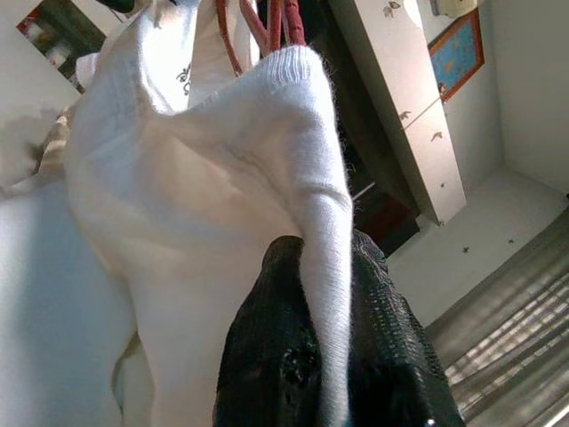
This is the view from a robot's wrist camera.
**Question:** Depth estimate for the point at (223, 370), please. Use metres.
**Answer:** 0.061 m.

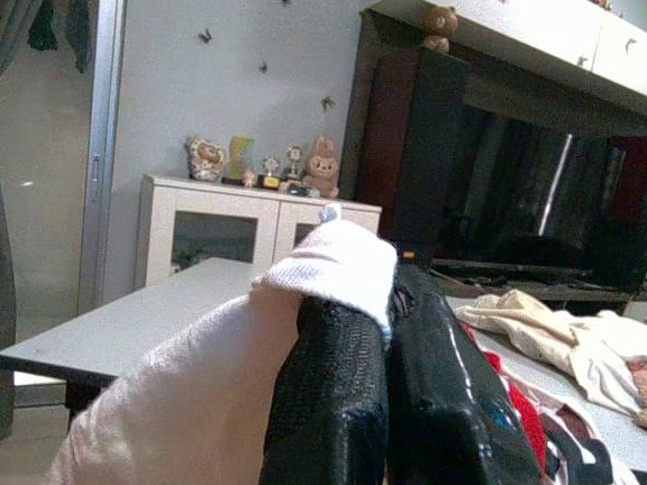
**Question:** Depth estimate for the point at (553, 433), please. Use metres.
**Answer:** 0.469 m.

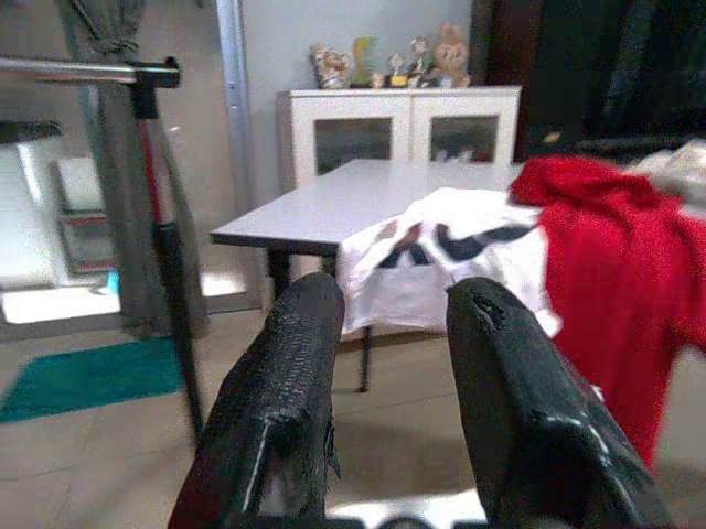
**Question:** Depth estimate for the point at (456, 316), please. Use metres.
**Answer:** 0.092 m.

